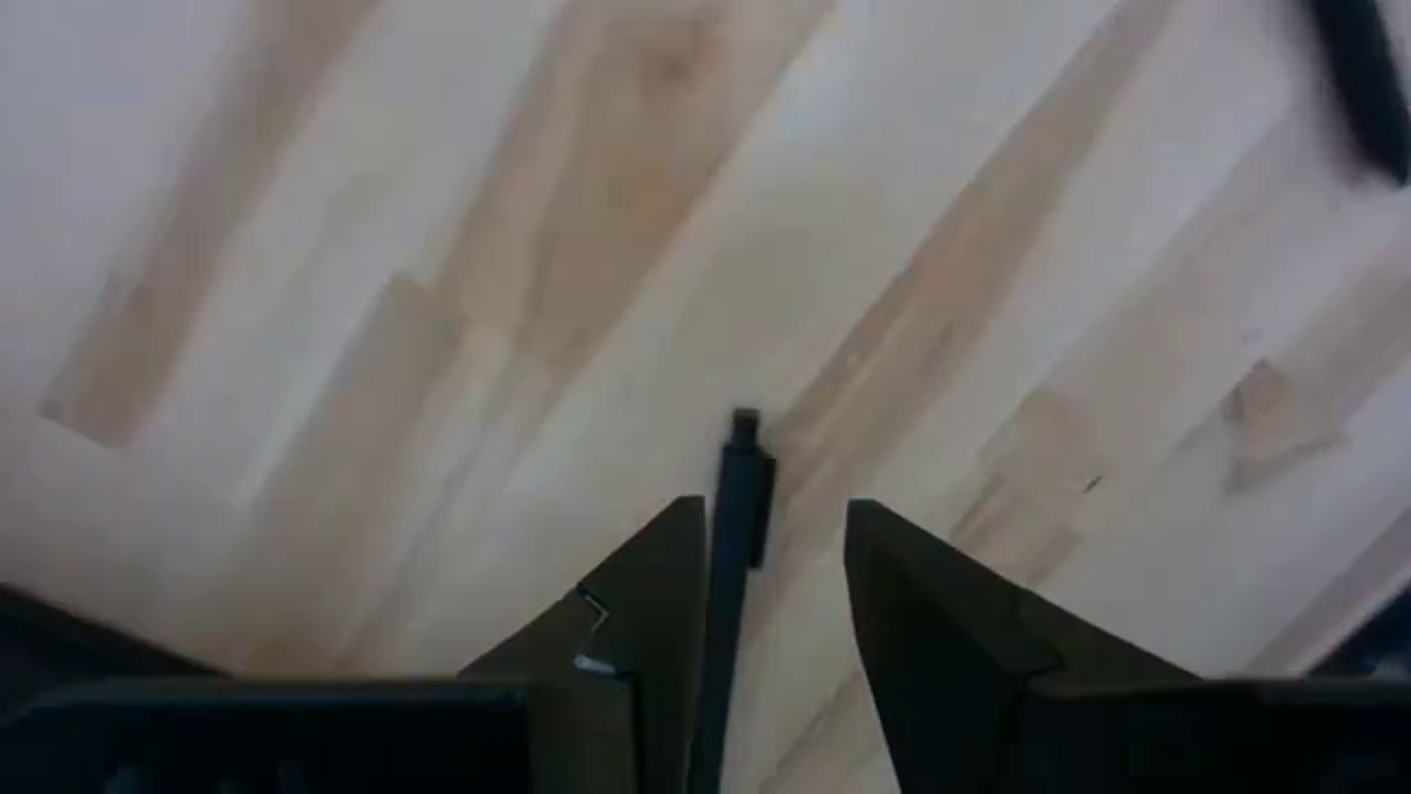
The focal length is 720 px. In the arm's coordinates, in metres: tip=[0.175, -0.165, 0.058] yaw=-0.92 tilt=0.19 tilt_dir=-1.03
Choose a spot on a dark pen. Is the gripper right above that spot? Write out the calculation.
Dark pen: at (733, 550)
Where the gripper would land: (741, 460)
Error right in the image ≈ -0.002 m
Error up in the image ≈ -0.020 m
Image right, in the arm's axes = (cos(yaw), sin(yaw)) = (cos(-0.92), sin(-0.92)) = (0.606, -0.796)
Image up, in the arm's axes = (-sin(yaw), cos(yaw)) = (0.796, 0.606)
Move = error right * image right + error up * image up = -0.002 * (0.606, -0.796) + (-0.020) * (0.796, 0.606) = (-0.017, -0.011) m
Target = tip + move = (0.175, -0.165) + (-0.017, -0.011) = (0.158, -0.176) m
Length of the move = sqrt((-0.017)^2 + (-0.011)^2) = 0.02025 m
Lined up (within 0.02 m)? 0.02025 >= 0.02, so no
